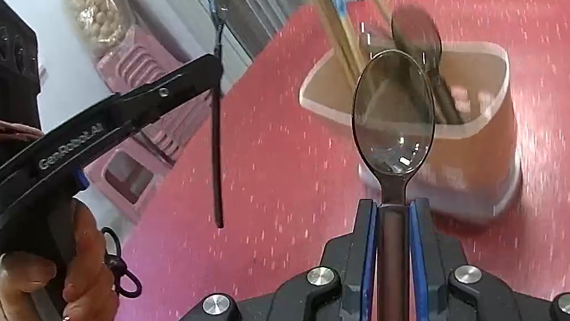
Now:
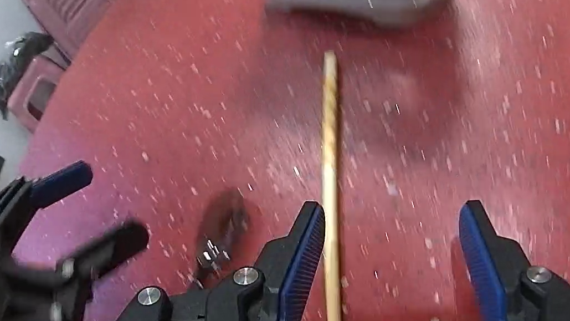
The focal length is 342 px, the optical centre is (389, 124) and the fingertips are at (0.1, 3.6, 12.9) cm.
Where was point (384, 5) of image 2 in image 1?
[466, 212]
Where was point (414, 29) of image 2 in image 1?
[490, 228]
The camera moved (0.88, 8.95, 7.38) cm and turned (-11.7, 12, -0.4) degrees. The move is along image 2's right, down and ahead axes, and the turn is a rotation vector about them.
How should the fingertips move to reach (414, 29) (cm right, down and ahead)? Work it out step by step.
Same point in image 1: (490, 228)
Lens distortion: too large to triangulate
Depth ≈ 21.8 cm
Right of the camera = (x − centre x) × depth / focal length = (414 − 389) × 21.8 / 342 = 1.6 cm
Down from the camera = (y − centre y) × depth / focal length = (29 − 124) × 21.8 / 342 = -6.1 cm
From the fingertips = (right, down, depth) − fingertips = (1.6, -6.1, 21.8) − (0.1, 3.6, 12.9) = (1.5, -9.7, 8.9) cm
Between the fingers? no
